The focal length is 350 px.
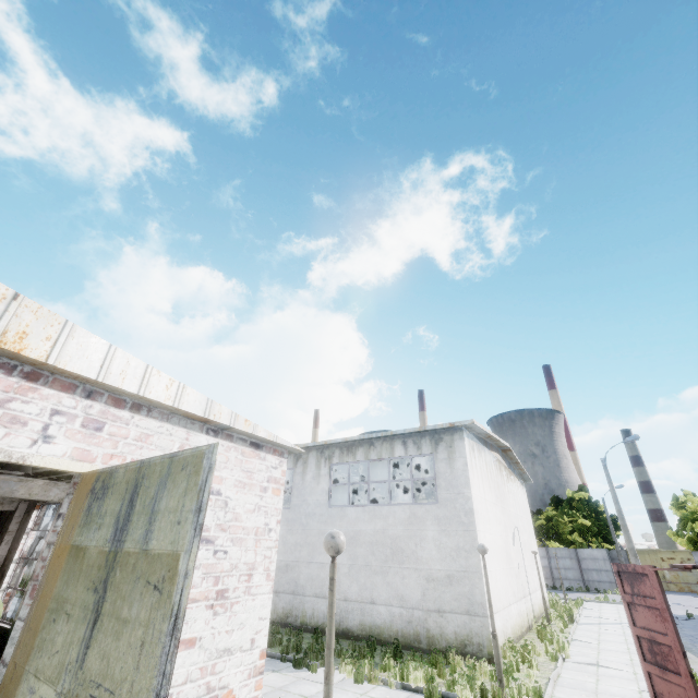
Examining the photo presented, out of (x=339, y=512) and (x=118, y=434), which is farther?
(x=339, y=512)

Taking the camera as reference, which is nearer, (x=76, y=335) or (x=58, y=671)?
(x=58, y=671)

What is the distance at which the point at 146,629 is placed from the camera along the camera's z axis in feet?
7.63

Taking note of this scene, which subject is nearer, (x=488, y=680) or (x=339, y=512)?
(x=488, y=680)

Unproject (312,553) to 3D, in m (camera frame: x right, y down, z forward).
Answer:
(-1.73, 9.66, 16.48)

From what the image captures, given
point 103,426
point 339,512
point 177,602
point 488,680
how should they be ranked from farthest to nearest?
point 339,512 → point 488,680 → point 103,426 → point 177,602

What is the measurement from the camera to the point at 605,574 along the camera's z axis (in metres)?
34.6

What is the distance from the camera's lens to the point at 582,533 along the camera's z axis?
39500mm

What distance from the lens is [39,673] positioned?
291 centimetres

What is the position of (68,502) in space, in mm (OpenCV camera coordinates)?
(-3326, 1815, 4133)

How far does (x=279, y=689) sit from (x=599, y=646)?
1358 cm

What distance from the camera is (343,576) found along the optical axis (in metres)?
15.3

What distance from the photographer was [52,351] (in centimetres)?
402

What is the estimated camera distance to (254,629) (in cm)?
563

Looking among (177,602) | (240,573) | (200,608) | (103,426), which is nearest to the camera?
(177,602)

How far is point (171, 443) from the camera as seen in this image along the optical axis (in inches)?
205

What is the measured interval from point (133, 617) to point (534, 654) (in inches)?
634

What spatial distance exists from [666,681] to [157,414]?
10.5 metres

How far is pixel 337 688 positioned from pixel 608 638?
14110 mm

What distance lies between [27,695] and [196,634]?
2323mm

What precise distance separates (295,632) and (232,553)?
11.9 m

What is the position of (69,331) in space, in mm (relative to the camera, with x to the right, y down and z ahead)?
(-3375, -217, 4211)

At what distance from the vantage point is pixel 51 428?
4.04m
